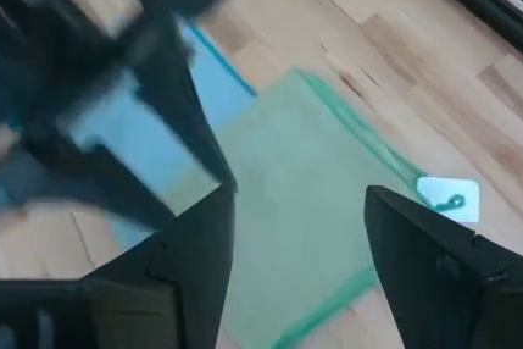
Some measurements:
The gap from the gripper tips to the green towel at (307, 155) is around 265 mm.
The gap from the gripper tips to the white tag at (444, 190) is around 273 mm.
